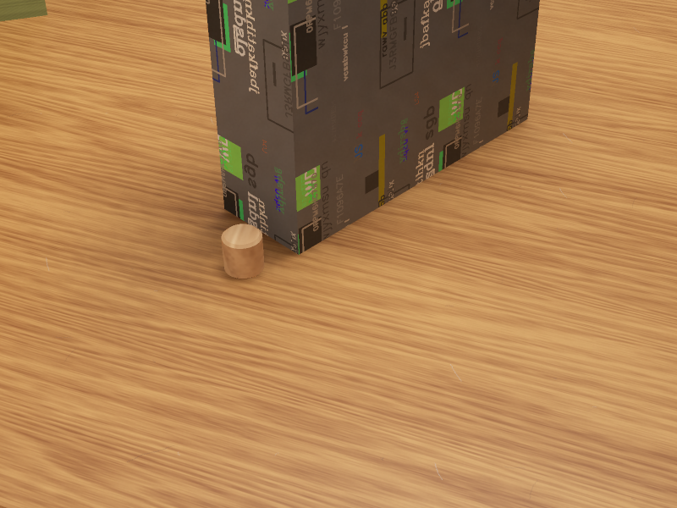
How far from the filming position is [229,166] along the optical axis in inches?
23.37

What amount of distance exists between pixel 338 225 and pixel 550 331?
0.429 feet

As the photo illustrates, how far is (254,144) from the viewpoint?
1.861 feet

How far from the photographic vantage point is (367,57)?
55.4 cm

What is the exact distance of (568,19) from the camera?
0.804 meters

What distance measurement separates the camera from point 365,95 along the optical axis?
1.855 feet

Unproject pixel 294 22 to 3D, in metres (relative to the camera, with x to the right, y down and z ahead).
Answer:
(-0.020, -0.105, 0.506)

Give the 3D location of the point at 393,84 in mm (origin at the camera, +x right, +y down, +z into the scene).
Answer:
(28, -88, 578)

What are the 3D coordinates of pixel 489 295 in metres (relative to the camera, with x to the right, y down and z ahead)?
(0.075, 0.021, 0.556)

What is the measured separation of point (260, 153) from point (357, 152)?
0.052 m

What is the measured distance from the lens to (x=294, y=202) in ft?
1.852

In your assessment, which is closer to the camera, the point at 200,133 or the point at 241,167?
the point at 241,167

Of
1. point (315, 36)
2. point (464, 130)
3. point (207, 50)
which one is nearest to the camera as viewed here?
point (315, 36)

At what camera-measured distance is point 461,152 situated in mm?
653

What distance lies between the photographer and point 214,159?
25.98 inches

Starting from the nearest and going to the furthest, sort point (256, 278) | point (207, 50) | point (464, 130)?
point (256, 278)
point (464, 130)
point (207, 50)

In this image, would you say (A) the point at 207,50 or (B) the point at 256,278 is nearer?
(B) the point at 256,278

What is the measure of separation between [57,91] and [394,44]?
0.269 meters

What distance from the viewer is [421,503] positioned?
17.73 inches

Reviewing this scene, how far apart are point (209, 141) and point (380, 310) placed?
189mm

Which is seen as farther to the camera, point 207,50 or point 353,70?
point 207,50

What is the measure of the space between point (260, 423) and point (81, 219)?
189 millimetres

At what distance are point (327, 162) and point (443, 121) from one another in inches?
3.59
